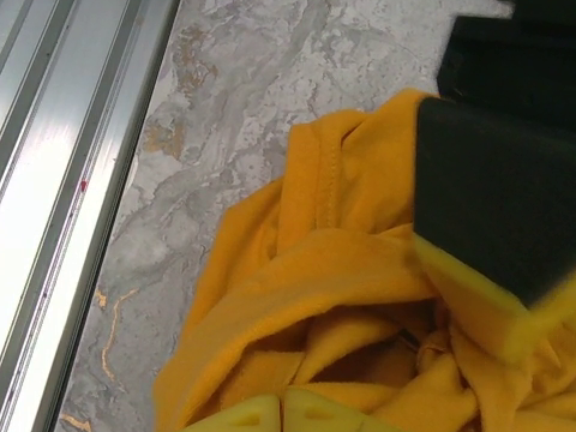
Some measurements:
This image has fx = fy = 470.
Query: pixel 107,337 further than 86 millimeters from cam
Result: yes
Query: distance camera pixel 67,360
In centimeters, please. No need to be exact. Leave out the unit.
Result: 17
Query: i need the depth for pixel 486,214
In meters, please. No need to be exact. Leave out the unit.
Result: 0.11
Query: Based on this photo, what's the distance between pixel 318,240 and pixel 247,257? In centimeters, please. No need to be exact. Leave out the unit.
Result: 4
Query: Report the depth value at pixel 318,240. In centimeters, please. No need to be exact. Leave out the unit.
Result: 16
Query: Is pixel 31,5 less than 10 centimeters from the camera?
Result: no
